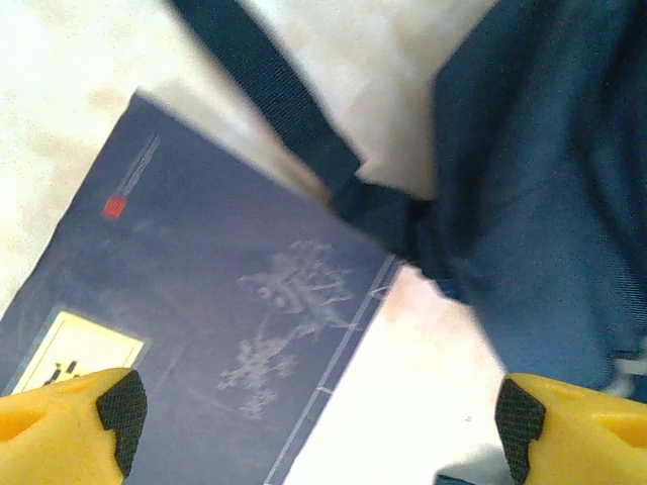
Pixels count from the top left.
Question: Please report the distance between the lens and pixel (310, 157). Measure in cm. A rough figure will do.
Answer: 17 cm

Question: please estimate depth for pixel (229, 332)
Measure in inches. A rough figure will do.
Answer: 6 in

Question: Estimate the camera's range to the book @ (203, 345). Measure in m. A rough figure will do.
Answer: 0.16 m

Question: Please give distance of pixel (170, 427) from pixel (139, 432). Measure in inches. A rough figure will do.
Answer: 3 in

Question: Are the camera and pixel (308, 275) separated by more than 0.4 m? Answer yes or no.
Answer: no

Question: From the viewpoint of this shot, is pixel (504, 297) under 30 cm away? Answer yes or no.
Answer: yes

